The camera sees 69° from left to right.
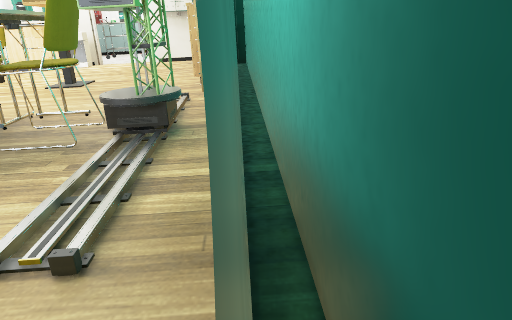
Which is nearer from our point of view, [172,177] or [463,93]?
[463,93]

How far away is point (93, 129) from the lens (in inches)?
99.08

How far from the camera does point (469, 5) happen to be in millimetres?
249

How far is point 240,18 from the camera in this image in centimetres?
626.5

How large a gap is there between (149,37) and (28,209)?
1.115 meters

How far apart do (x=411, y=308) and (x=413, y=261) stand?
0.168ft

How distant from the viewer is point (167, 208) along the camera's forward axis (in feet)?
4.425

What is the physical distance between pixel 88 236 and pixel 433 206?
3.437 ft

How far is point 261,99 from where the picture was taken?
8.865ft

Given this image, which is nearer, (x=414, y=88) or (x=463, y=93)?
(x=463, y=93)

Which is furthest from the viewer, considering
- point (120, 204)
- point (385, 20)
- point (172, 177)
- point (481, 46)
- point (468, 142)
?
point (172, 177)

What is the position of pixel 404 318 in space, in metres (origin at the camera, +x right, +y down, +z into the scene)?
(0.156, 0.166, 0.388)

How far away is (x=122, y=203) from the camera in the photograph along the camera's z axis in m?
1.406

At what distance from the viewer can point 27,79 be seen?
5693 mm

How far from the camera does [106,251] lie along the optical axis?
1101 mm

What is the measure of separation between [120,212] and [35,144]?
126.1 cm

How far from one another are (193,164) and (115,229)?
24.10 inches

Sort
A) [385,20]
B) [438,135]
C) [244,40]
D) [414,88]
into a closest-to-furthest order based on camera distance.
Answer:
[438,135]
[414,88]
[385,20]
[244,40]

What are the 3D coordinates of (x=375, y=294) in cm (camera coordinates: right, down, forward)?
(15.3, 17.2, 47.5)

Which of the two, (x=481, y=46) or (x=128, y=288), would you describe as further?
(x=128, y=288)

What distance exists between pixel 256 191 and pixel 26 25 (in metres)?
2.348

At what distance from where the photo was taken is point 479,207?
252 mm

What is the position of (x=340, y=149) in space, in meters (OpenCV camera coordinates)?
(0.137, -0.017, 0.601)
